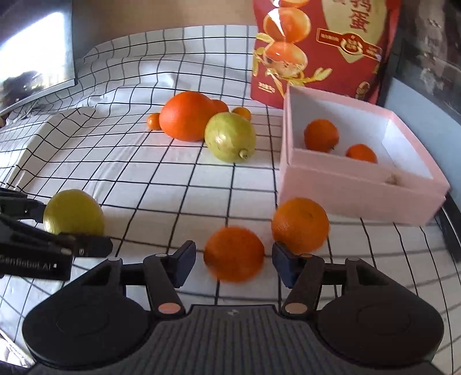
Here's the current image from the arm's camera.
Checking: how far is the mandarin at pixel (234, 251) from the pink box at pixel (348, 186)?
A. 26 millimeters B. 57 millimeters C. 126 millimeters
C
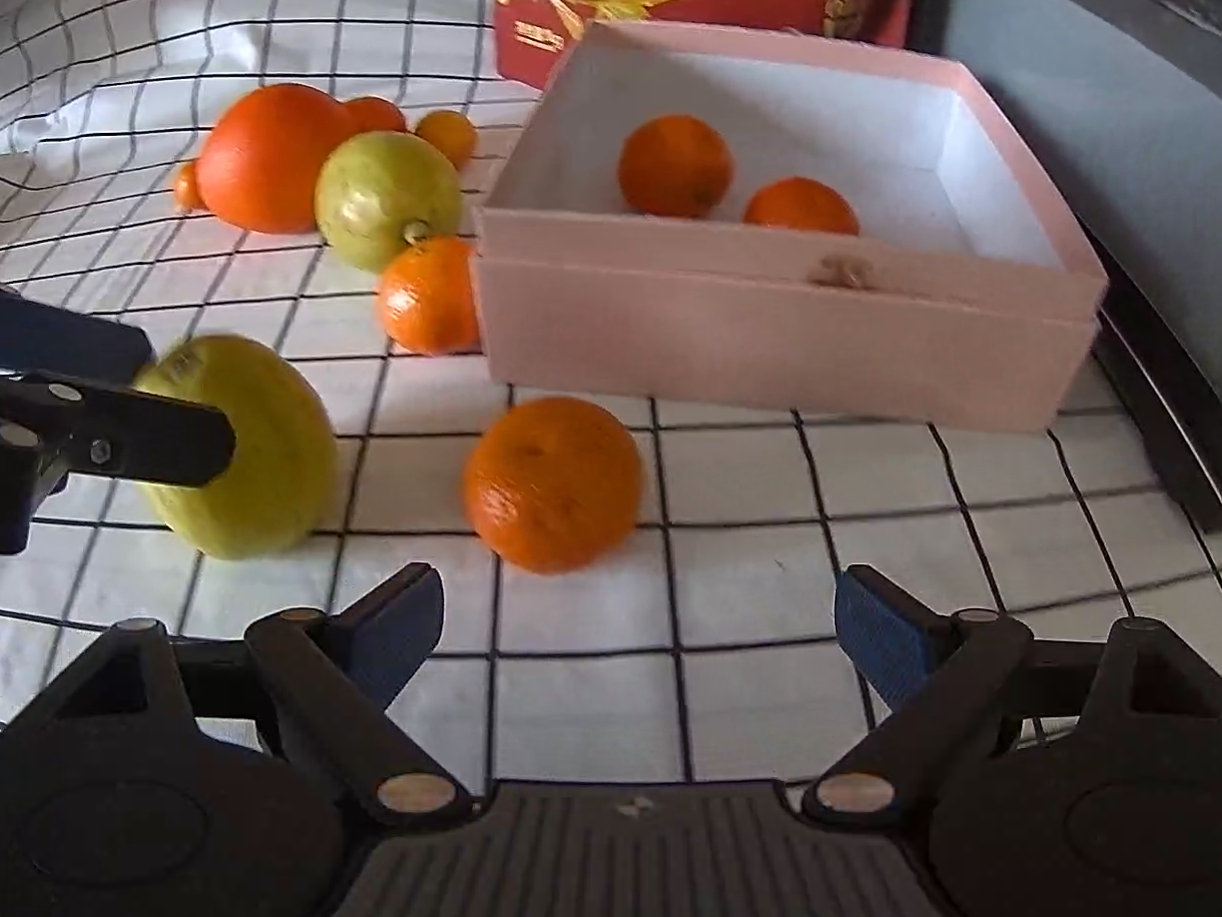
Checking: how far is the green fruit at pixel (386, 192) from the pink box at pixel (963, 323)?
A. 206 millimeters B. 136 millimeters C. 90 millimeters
A
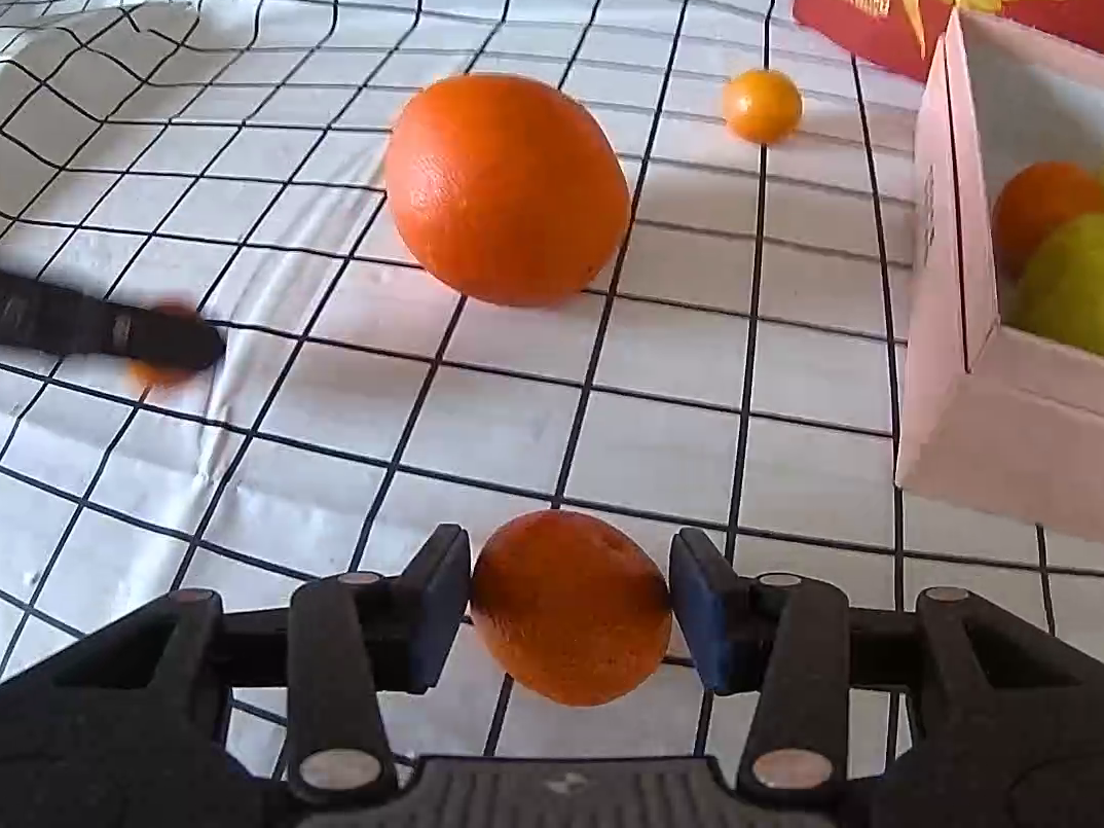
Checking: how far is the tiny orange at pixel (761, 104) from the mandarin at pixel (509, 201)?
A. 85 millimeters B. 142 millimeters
B
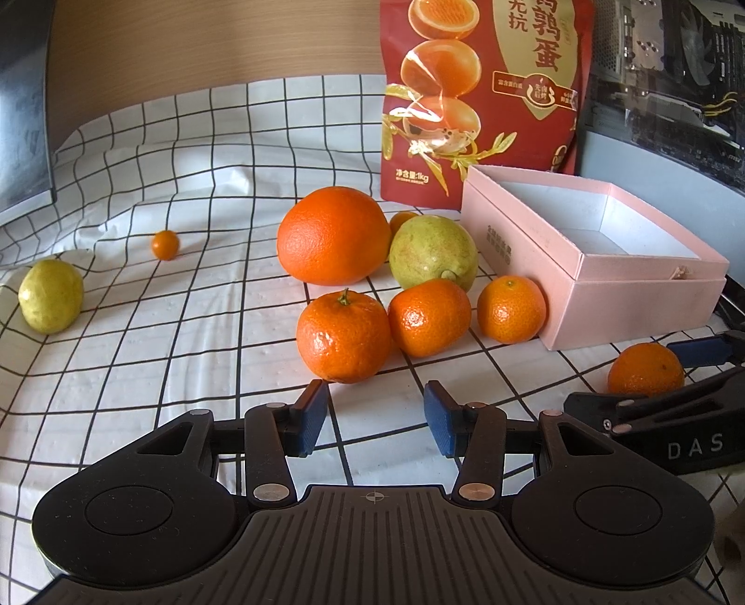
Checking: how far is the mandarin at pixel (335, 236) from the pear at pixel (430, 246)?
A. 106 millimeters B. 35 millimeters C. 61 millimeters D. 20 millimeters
C
